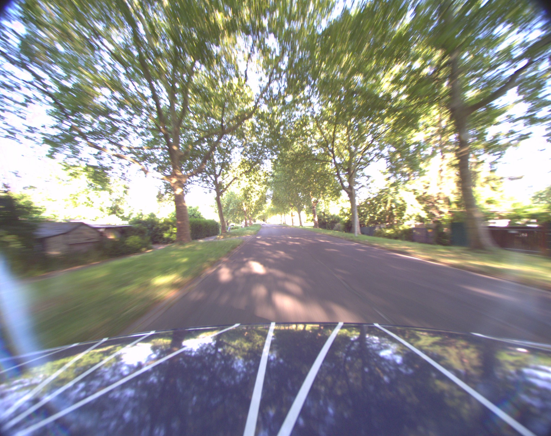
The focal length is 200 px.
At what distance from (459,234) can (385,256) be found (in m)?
11.7

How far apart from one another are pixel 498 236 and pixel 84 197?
198ft

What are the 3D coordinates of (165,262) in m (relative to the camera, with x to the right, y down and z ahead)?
(-4.20, 1.71, 7.56)

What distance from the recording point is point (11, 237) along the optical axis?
8054 mm

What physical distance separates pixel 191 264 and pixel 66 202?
56.9 meters

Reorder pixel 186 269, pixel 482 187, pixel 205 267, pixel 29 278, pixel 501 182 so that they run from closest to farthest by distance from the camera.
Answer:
pixel 186 269
pixel 205 267
pixel 29 278
pixel 501 182
pixel 482 187

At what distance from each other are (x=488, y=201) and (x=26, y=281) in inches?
1140

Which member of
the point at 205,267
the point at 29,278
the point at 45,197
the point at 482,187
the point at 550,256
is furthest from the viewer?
the point at 482,187

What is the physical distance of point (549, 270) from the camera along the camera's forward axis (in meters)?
5.97

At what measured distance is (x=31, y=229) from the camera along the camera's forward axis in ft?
28.8

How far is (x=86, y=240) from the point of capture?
11910 mm

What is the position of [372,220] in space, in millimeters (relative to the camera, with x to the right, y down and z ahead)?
(13768, 341, 28569)

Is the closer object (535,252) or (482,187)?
(535,252)

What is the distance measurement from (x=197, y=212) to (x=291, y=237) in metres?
30.0

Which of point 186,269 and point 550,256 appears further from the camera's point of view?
point 550,256

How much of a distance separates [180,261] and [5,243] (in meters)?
7.50

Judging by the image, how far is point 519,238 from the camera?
11.9 metres

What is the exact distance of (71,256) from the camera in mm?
10875

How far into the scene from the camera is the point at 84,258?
11.6 meters

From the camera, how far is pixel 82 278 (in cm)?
584

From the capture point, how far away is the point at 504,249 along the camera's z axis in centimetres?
1263

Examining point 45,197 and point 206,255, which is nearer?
point 206,255

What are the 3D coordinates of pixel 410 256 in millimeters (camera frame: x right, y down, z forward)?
(5538, 1574, 8249)
